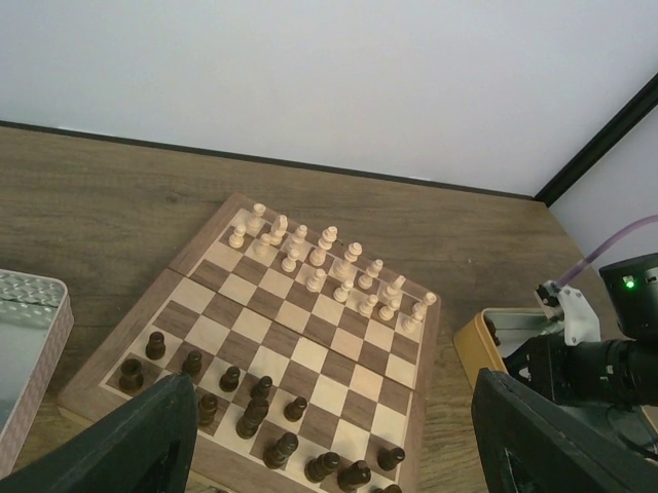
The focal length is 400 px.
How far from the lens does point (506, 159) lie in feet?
2.540

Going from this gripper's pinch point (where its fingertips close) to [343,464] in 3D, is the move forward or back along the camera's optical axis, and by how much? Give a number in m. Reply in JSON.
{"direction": "forward", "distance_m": 0.236}

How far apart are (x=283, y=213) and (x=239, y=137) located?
0.144 meters

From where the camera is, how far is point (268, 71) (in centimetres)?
51.8

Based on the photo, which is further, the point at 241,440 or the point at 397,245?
the point at 397,245

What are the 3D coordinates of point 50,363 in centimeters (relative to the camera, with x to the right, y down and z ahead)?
(-21.8, 8.7, 30.7)

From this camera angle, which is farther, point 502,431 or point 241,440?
point 241,440

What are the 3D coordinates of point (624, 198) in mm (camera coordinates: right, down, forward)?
(550, -97, 752)

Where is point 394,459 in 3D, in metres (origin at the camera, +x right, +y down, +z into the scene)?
(0.050, 0.172, 0.328)

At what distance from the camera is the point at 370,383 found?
38.9 centimetres

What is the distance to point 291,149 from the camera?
627mm

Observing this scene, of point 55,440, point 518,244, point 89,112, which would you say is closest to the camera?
point 55,440

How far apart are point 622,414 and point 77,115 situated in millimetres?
709

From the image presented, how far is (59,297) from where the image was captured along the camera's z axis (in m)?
0.333

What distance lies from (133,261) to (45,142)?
0.652 ft

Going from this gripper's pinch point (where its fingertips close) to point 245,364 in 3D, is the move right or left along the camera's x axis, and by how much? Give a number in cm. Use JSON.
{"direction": "left", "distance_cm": 7.8}

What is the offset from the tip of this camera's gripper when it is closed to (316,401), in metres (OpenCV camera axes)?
(-0.016, 0.100, 0.263)

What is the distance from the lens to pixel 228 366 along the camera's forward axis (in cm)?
34.9

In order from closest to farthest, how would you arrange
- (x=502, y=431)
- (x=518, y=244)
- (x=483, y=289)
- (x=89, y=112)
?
(x=502, y=431)
(x=89, y=112)
(x=483, y=289)
(x=518, y=244)

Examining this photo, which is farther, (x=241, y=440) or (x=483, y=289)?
(x=483, y=289)

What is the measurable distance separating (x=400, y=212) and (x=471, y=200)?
0.611 feet

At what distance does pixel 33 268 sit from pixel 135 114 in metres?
0.246

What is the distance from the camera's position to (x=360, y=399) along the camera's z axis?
37.4cm

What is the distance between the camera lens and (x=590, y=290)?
0.692 metres

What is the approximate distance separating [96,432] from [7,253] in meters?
0.401

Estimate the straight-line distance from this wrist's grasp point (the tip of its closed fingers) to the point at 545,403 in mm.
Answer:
45

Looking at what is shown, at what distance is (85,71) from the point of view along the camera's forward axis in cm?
46.2
